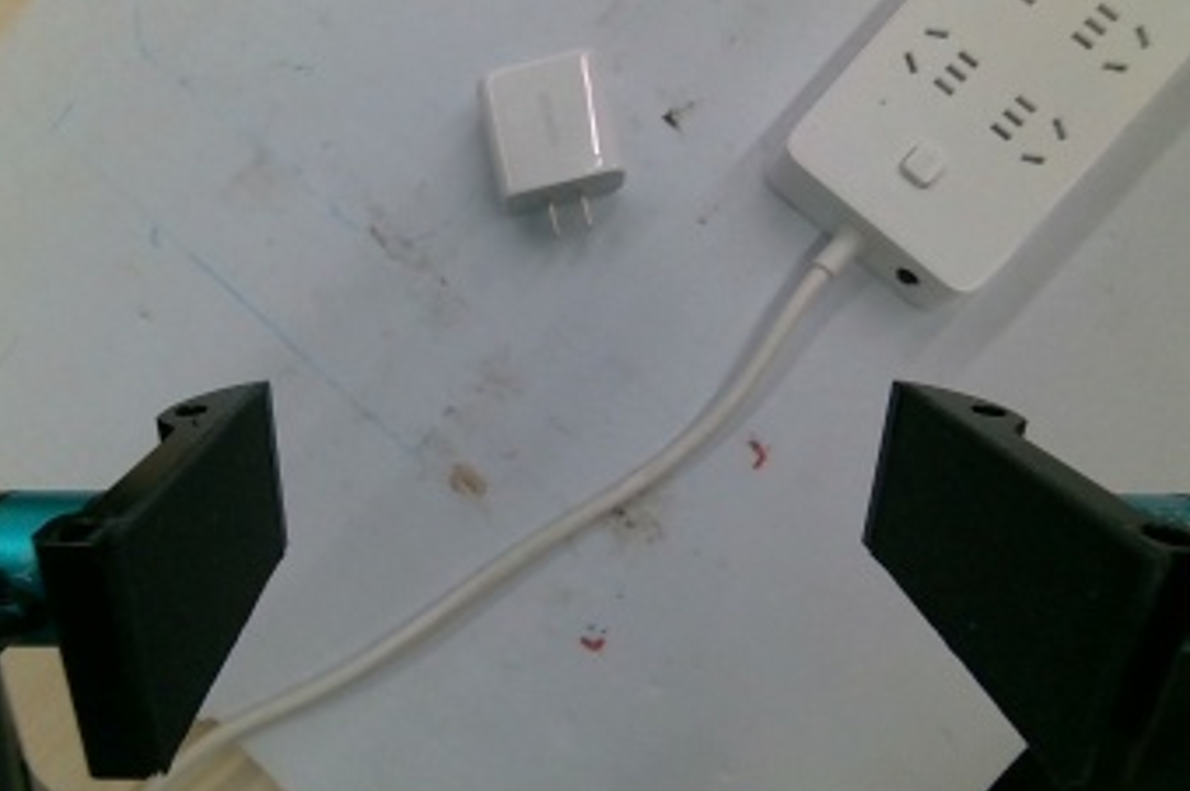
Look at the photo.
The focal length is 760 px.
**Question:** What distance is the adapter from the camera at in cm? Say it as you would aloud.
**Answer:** twenty-eight centimetres

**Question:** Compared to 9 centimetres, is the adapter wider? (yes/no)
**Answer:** no

